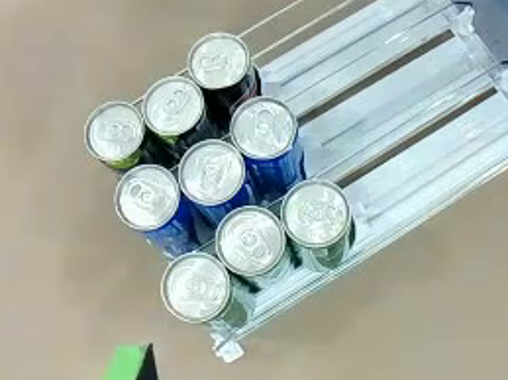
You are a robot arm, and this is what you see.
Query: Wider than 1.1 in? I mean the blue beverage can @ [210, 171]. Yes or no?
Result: Yes
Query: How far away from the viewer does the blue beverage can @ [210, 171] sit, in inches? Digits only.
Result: 20.9
